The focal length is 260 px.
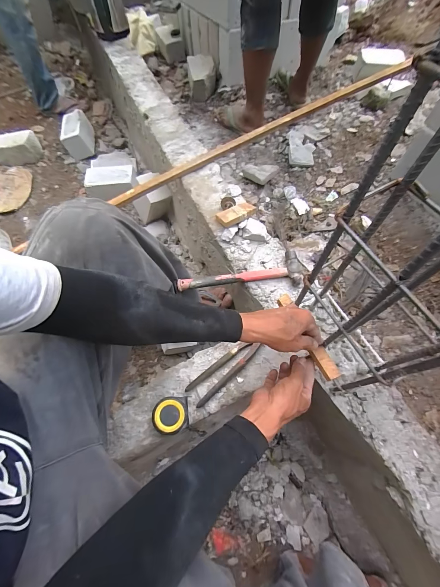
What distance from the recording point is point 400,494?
47.4cm

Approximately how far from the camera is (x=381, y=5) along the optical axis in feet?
4.065

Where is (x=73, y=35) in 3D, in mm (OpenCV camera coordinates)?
(-778, -1370, 1387)

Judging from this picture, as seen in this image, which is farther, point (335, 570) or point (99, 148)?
point (99, 148)

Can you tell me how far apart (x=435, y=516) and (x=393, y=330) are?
44.6 centimetres

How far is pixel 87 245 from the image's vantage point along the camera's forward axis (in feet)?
1.162

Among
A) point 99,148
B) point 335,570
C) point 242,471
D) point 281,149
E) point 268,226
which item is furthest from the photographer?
point 99,148

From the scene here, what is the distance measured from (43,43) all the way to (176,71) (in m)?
0.818

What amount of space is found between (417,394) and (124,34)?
1646mm

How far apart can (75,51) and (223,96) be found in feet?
3.079

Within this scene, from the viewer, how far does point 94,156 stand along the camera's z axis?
3.811ft

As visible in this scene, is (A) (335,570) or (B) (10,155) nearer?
(A) (335,570)

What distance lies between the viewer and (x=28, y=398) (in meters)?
0.344

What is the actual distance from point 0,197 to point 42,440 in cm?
113.9

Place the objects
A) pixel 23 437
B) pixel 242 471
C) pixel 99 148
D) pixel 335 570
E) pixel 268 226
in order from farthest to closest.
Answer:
1. pixel 99 148
2. pixel 268 226
3. pixel 335 570
4. pixel 242 471
5. pixel 23 437

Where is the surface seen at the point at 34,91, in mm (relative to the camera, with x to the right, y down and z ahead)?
(-875, -954, 1231)

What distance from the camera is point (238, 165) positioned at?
102.4 centimetres

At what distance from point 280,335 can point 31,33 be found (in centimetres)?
152.3

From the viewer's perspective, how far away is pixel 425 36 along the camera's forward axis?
1113 millimetres

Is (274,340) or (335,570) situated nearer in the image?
(274,340)

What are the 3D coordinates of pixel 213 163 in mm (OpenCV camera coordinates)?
(-20, -409, 819)

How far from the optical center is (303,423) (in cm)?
77.3

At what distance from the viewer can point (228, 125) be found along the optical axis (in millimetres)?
1071
